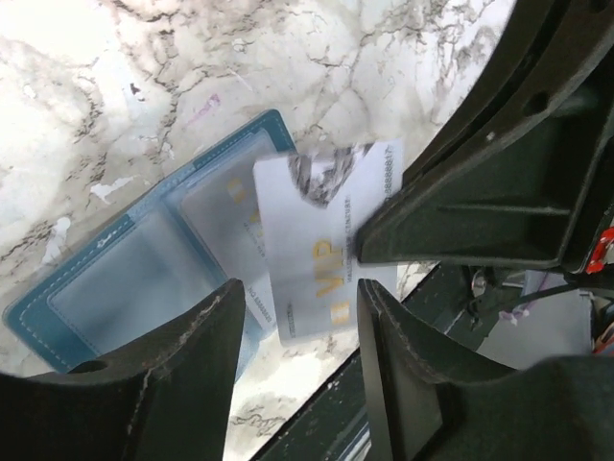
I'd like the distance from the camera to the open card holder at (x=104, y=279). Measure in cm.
Roughly 16.3 cm from the viewpoint.
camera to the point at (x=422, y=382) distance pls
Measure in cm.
6.1 cm or so.
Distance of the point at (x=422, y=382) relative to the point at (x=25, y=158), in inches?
It comes to 6.5 in.
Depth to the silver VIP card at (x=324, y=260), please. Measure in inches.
6.5 in, roughly.
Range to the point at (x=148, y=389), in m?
That's 0.064 m.
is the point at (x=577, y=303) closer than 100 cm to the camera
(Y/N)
Y
